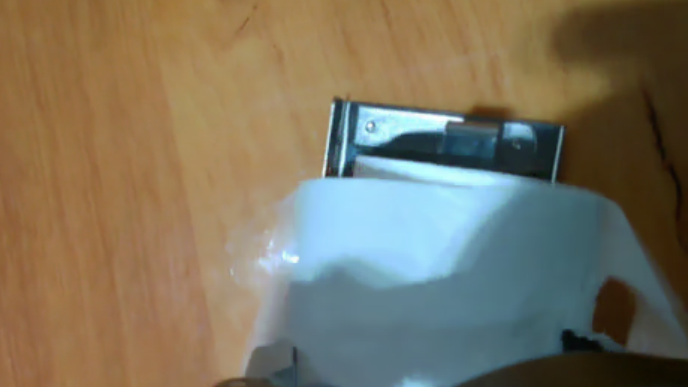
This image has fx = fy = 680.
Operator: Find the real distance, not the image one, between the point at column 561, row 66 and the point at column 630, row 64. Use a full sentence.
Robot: The Euclidean distance from the point at column 561, row 66 to the point at column 630, row 64 measures 0.028 metres.
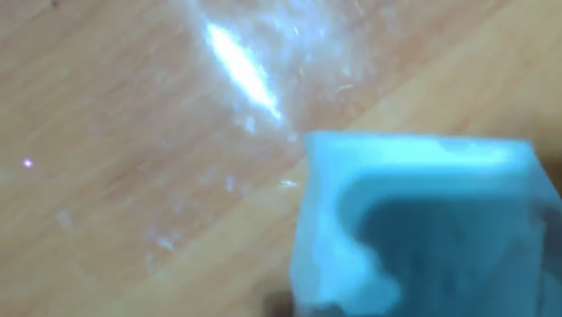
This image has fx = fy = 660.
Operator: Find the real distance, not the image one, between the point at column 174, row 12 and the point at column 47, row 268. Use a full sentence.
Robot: The Euclidean distance from the point at column 174, row 12 to the point at column 47, row 268 measures 0.133 metres.
